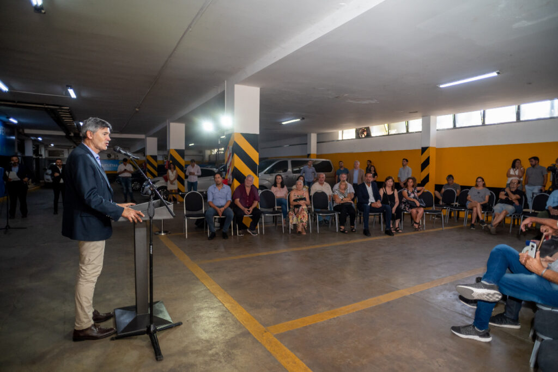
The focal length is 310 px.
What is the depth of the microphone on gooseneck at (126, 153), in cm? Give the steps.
Endpoints: (113, 147), (138, 159)
True size ≈ 21.7 cm
Size in pixels = √((138 − 113)² + (159 − 147)²) = 28 px
Depth = focal length × true size ÷ size in pixels = 310 × 21.7 ÷ 28 = 240.2 cm
